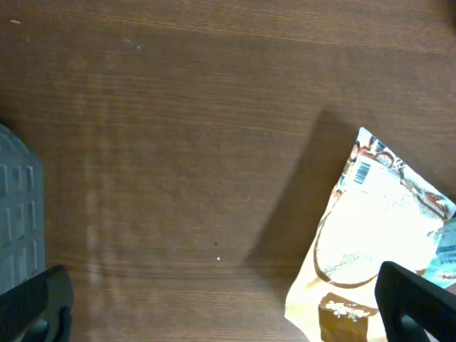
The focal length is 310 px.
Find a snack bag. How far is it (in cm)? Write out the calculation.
Position in the image: (389, 212)
Endpoints: (319, 226), (415, 270)
Span in pixels = sqrt((415 - 319)**2 + (270 - 226)**2) = 106 px
True span ~ 11.3 cm
Distance = focal length * true span / span in pixels = 310 * 11.3 / 106 = 33.0 cm
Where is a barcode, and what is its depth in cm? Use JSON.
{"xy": [363, 169], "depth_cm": 32.1}
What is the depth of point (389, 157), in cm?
32.7
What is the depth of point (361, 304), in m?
0.326
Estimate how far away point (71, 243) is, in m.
0.326
